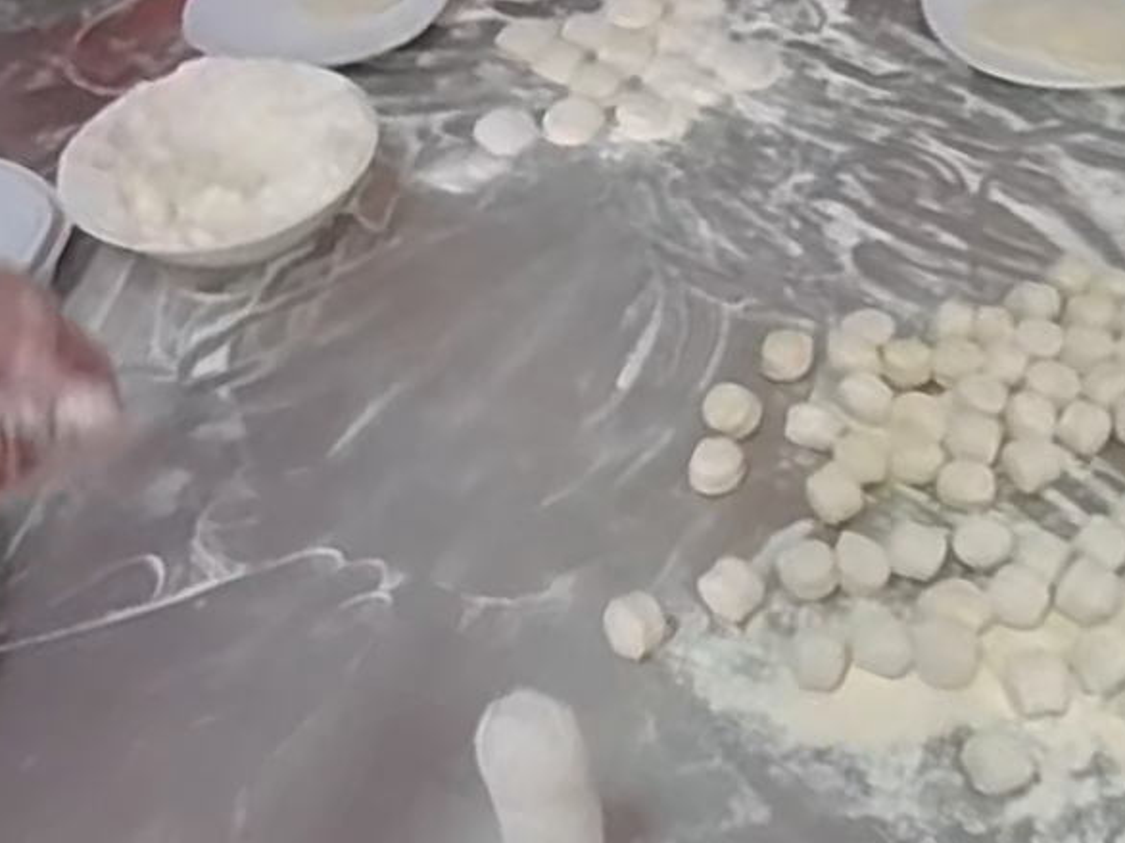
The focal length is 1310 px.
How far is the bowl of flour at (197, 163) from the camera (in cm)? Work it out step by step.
Edges: (58, 161), (373, 161)
Physical span: about 17.9 cm
Span in the image = 373 - 58 = 315 px
Distance from the camera = focal length * physical span / span in the image = 1310 * 17.9 / 315 = 74.4 cm
